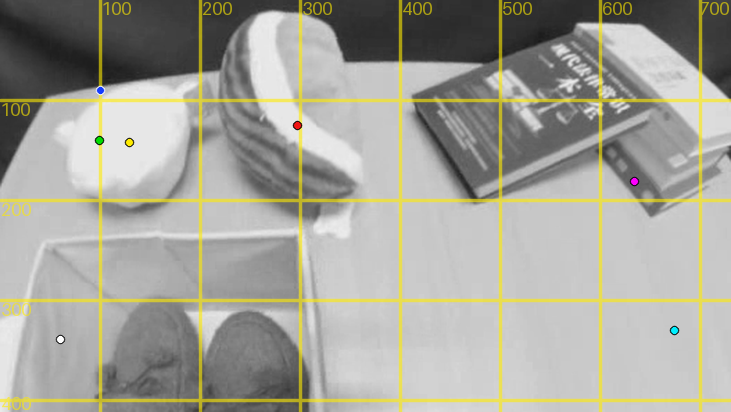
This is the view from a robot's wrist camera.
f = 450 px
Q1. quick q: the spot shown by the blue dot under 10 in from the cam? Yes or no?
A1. No

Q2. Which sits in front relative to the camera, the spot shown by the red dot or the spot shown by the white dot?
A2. The spot shown by the white dot is in front.

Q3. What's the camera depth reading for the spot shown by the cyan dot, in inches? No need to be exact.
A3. Its depth is about 16 in.

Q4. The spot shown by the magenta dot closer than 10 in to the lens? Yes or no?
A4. No

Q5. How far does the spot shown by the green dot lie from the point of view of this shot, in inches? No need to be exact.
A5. Depth: 16 in.

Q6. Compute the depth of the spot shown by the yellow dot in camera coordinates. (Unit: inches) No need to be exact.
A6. It's about 16 in away.

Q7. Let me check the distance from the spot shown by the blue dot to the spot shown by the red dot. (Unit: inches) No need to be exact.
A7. They're about 18 in apart.

